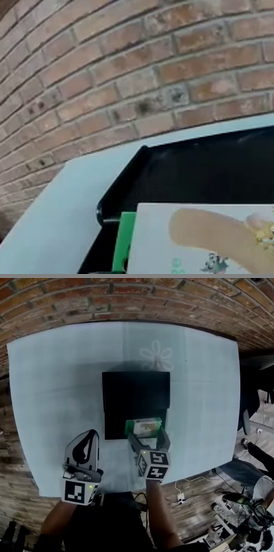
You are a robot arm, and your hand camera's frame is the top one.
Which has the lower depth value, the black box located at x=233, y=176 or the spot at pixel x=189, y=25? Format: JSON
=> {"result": "black box located at x=233, y=176"}
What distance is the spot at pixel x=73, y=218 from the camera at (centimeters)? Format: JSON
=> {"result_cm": 37.3}
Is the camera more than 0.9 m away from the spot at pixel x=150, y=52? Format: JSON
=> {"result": false}
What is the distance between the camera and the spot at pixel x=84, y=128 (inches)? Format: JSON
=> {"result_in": 25.4}
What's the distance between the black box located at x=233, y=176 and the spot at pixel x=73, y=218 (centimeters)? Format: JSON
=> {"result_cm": 32.4}
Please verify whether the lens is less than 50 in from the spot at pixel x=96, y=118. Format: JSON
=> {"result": true}
